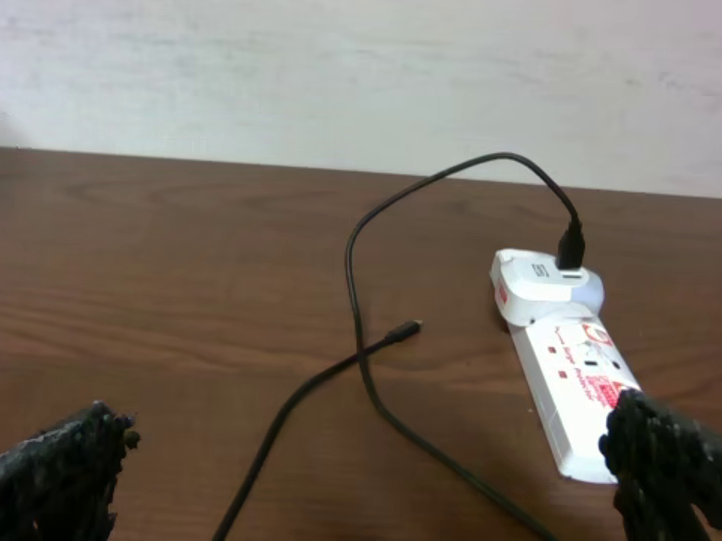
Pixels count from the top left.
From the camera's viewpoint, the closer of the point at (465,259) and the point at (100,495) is the point at (100,495).
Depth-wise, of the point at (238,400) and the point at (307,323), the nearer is the point at (238,400).
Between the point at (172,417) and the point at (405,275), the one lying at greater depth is the point at (405,275).
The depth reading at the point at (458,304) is 41.2 centimetres.
